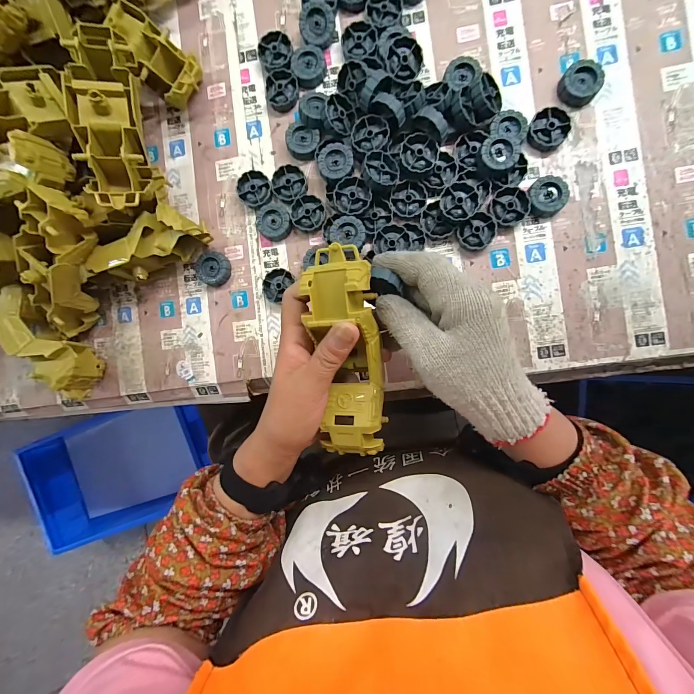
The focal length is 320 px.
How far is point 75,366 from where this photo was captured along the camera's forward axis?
0.36 m

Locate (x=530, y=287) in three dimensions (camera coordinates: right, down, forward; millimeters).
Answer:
(196, -63, 337)

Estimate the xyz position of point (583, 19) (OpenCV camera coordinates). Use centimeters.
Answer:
(24.4, -33.8, 32.6)

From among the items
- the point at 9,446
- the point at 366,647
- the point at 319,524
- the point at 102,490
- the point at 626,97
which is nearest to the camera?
the point at 366,647

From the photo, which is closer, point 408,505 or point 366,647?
point 366,647

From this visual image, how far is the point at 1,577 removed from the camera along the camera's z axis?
4.430 ft

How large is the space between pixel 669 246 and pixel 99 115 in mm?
572

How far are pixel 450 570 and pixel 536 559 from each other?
0.06 metres

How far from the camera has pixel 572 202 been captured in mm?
331

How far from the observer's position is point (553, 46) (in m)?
0.33

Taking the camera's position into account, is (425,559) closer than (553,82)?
Yes

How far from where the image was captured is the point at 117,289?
397mm

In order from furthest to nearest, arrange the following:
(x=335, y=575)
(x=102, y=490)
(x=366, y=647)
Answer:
(x=102, y=490), (x=335, y=575), (x=366, y=647)

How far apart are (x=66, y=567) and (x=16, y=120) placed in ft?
6.04

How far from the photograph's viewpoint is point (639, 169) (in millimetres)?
322

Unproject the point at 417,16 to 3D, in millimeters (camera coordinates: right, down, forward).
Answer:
(77, -361, 346)

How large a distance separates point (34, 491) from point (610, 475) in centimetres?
166.3

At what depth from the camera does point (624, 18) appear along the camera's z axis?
32.3 cm

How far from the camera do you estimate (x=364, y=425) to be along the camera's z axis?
0.825ft

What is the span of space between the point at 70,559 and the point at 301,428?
1855 millimetres

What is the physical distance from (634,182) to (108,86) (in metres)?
0.52

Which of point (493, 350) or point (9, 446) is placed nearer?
point (493, 350)

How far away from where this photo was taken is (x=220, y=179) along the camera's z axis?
37.3 centimetres
